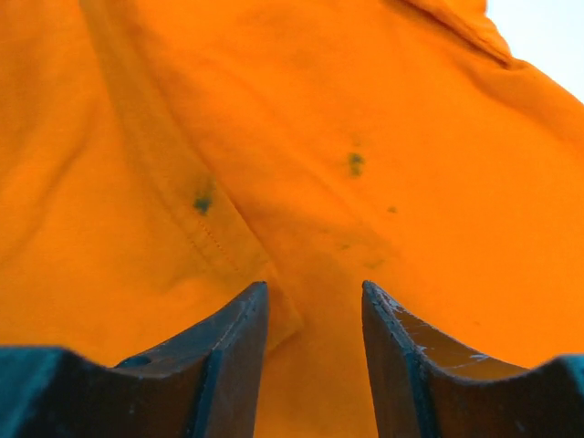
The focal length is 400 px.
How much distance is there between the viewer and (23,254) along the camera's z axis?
6.17 inches

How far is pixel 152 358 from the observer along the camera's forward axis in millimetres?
77

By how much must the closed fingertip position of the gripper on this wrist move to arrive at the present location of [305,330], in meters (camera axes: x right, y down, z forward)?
(-0.002, 0.020, 0.023)

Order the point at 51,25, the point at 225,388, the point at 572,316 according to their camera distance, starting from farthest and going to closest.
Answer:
the point at 572,316 → the point at 51,25 → the point at 225,388

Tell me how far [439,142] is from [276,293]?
0.326ft

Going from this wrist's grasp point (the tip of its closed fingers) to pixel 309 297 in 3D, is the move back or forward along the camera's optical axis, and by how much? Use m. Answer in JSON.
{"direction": "forward", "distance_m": 0.023}

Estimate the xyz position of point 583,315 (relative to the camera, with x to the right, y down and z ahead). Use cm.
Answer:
(14.5, 4.8, 18.5)

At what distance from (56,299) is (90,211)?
0.121 ft

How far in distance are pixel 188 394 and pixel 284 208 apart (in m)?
0.12

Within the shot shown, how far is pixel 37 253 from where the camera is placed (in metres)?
0.16

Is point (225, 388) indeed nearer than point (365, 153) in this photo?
Yes

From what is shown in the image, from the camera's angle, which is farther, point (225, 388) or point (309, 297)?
point (309, 297)

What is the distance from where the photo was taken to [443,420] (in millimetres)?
51

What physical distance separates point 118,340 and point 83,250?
38mm

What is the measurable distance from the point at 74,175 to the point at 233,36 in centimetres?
8.4

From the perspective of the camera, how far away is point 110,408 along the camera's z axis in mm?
42

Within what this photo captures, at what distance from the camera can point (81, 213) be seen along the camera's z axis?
15.9 cm

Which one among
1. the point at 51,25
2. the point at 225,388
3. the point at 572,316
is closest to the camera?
the point at 225,388

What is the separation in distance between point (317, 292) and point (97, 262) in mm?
89

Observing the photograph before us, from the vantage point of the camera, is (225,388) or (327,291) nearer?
(225,388)

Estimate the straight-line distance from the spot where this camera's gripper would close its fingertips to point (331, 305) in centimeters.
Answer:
2.7

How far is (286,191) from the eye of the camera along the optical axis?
0.17 meters

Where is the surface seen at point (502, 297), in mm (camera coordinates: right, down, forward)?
(99, 37, 179)

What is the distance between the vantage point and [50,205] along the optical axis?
0.16 metres

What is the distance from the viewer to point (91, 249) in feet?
0.53

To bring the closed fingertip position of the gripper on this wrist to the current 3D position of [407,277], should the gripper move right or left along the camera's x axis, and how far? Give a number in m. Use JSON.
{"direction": "right", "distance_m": 0.044}

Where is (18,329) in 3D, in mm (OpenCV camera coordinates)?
(-104, 42, 157)
